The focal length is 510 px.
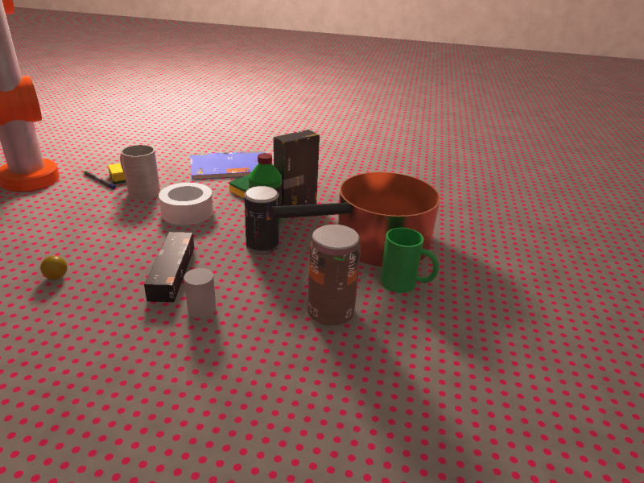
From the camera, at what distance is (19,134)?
1155mm

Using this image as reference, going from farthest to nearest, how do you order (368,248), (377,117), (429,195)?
(377,117) → (429,195) → (368,248)

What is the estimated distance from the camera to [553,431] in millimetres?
683

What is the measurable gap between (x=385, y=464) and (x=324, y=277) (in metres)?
0.281

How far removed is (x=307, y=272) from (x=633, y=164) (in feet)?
3.744

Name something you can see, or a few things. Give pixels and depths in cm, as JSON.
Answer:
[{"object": "book", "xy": [223, 164], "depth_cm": 135.4}, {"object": "cylinder", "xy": [200, 292], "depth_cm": 81.8}, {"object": "pot", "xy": [377, 200], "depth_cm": 113.5}, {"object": "jar", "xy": [333, 274], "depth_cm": 78.2}]

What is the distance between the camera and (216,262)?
984 millimetres

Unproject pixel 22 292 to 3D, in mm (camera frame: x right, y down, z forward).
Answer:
(-515, 88, 880)

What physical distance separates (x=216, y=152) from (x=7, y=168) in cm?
51.5

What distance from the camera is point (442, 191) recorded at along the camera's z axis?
51.40 inches

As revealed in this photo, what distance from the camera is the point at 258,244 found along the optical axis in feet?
3.276

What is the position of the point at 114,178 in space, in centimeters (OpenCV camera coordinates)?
(-50.5, -15.4, 124.6)

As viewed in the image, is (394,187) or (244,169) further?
(244,169)

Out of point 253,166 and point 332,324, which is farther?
point 253,166

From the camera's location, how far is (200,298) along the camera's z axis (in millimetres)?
824

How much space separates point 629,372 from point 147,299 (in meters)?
0.778

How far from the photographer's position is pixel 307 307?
0.857 m

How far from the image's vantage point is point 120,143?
148.1cm
